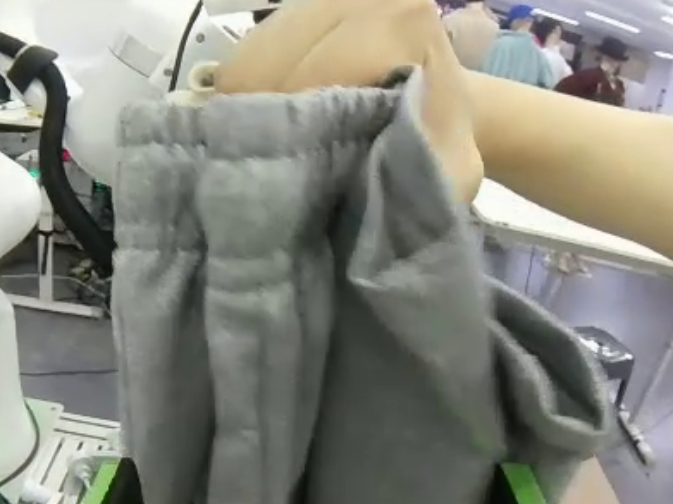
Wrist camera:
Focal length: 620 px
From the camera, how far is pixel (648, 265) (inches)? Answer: ~75 in.
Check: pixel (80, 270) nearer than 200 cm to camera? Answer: No.
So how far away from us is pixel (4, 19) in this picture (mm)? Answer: ~472 mm.
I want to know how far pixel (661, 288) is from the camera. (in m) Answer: ~4.38 m.
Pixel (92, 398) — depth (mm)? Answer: ~2056 mm.
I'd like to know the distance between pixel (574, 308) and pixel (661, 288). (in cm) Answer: ~130 cm.
